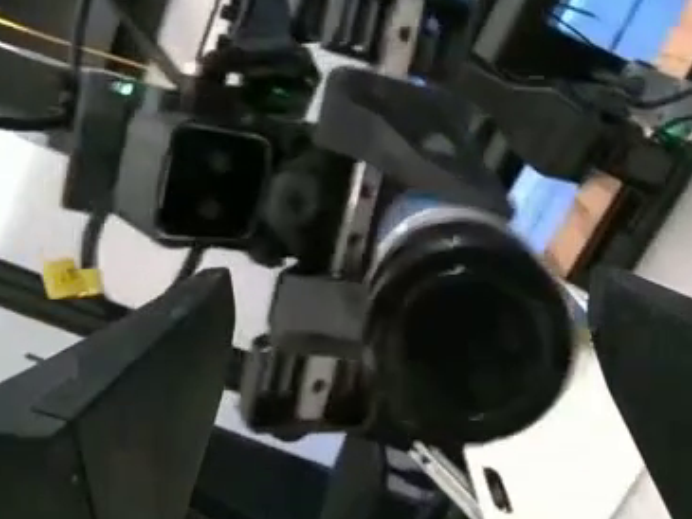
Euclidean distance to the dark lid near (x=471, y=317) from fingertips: 2 centimeters
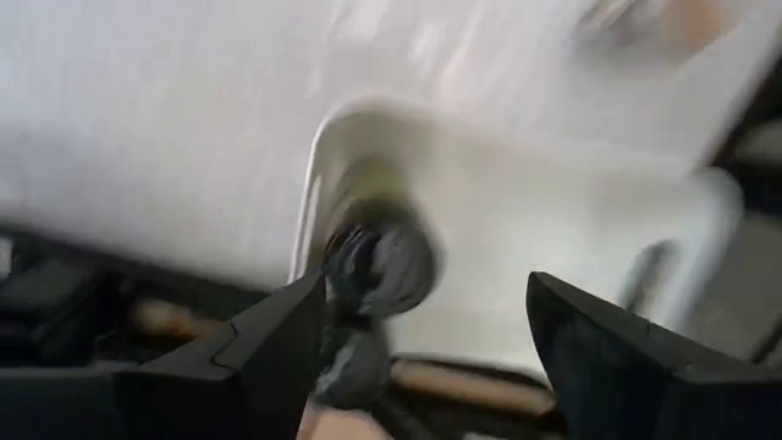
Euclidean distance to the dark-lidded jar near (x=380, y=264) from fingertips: 9 centimeters
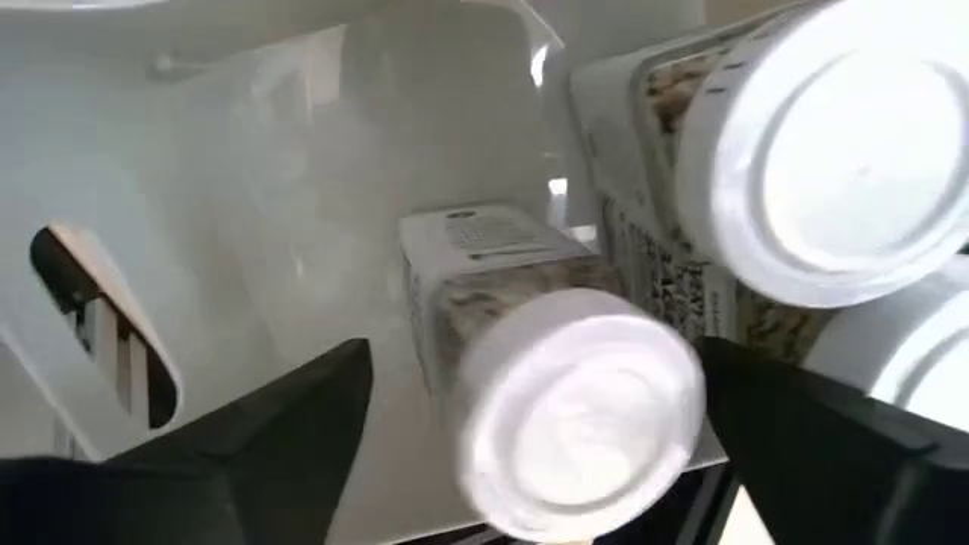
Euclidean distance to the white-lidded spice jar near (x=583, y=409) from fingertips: 3 centimeters
